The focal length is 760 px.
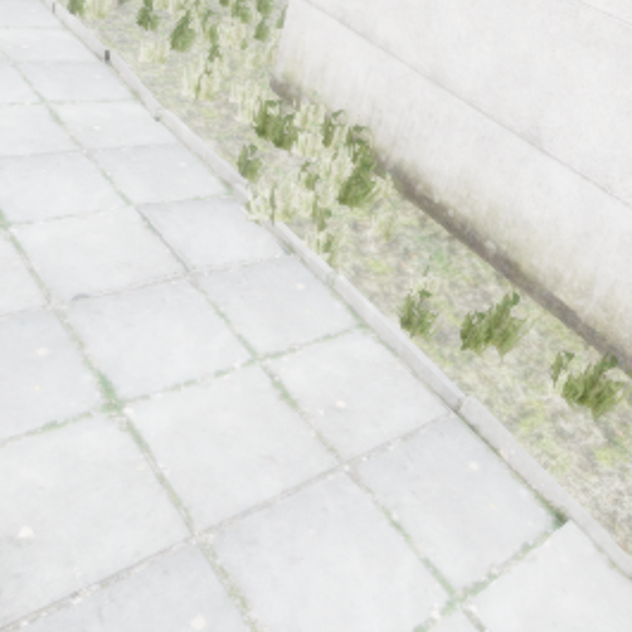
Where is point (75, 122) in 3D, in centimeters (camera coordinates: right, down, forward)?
(-232, -193, 751)

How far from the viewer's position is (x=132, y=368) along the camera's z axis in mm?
5173

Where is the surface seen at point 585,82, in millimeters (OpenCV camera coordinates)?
(2258, -1954, 5937)

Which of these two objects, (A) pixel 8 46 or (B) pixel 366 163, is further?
(A) pixel 8 46

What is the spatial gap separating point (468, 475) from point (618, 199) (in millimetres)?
2605

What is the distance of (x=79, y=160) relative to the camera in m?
6.98

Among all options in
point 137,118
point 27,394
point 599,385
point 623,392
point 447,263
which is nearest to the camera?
point 27,394

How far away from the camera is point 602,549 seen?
188 inches

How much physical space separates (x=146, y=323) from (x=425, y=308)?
2.05 m

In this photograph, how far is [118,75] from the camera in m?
8.63

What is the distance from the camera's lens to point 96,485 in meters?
4.47

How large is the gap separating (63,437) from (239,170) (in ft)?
11.0

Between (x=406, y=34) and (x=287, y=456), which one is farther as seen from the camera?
(x=406, y=34)

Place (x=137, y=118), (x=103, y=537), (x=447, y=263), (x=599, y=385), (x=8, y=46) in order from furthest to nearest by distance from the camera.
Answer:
1. (x=8, y=46)
2. (x=137, y=118)
3. (x=447, y=263)
4. (x=599, y=385)
5. (x=103, y=537)

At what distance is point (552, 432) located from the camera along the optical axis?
5597mm

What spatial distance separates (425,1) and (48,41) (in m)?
4.59

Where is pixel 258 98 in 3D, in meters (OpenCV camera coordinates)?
(-0.63, -2.47, 8.38)

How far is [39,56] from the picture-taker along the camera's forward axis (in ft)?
28.0

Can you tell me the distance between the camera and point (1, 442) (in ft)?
14.9

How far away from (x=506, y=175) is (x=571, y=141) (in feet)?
2.54

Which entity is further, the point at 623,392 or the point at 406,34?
the point at 406,34

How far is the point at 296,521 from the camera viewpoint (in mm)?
4564

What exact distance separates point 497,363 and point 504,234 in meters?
1.51
